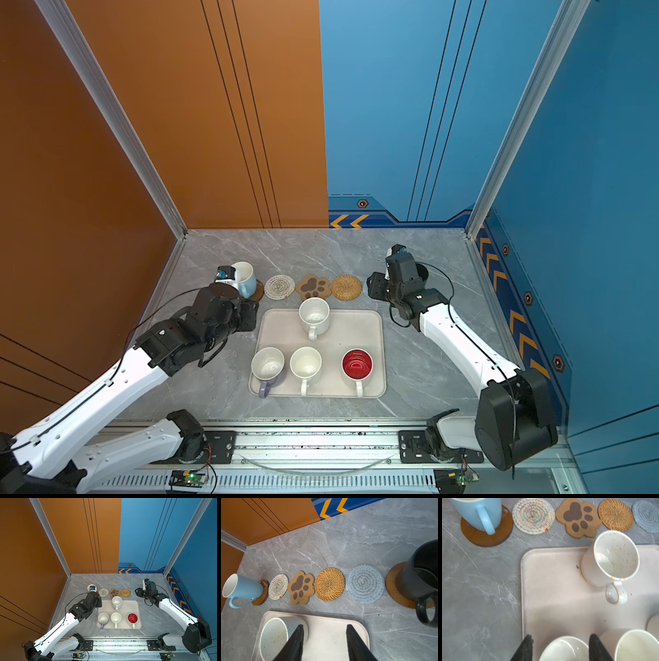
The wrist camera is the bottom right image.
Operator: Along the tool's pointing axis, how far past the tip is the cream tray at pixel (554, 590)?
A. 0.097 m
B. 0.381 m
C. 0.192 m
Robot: C
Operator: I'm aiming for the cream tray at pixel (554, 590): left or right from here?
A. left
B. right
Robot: A
